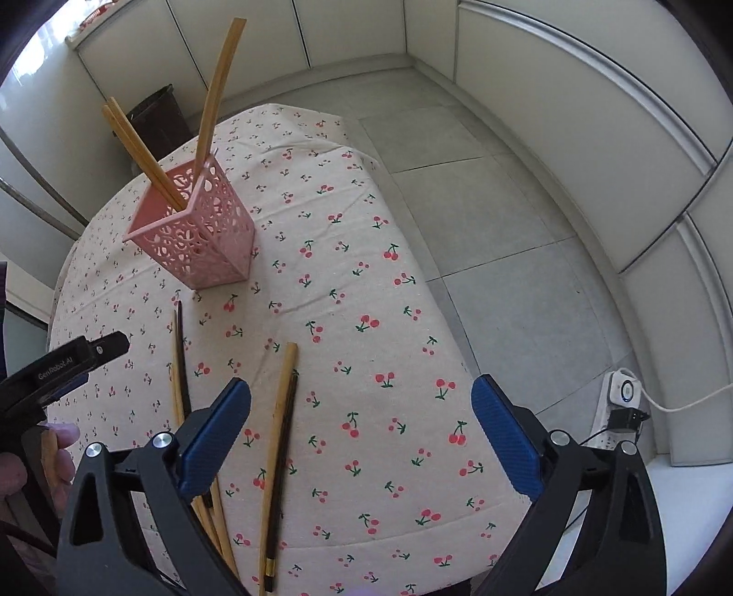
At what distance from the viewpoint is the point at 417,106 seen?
75.4 cm

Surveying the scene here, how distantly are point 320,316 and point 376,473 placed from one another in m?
0.128

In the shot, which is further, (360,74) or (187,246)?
(360,74)

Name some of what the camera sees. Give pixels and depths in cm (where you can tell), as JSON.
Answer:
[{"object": "power strip", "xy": [603, 407]}, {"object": "dark bin", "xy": [156, 110], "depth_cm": 54.6}, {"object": "tiled floor", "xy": [481, 193], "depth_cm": 58.1}]

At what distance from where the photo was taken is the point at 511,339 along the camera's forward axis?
0.451 meters

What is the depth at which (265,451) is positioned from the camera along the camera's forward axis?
18.7 centimetres

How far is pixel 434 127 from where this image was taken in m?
0.695

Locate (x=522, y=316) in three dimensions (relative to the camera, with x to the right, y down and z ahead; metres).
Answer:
(0.300, 0.024, 0.464)

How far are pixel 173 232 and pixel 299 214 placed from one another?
0.432 feet

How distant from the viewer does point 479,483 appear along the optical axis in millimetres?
158

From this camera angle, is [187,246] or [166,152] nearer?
[187,246]

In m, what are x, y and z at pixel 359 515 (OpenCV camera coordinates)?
(-0.001, 0.152, 0.161)

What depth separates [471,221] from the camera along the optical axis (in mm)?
553

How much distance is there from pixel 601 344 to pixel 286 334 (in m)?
0.584

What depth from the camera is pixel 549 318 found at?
0.454 meters

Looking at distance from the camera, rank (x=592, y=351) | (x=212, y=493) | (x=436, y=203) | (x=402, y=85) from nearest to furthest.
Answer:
(x=212, y=493), (x=592, y=351), (x=436, y=203), (x=402, y=85)

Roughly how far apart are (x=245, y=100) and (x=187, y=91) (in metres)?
0.256

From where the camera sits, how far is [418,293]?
0.726ft
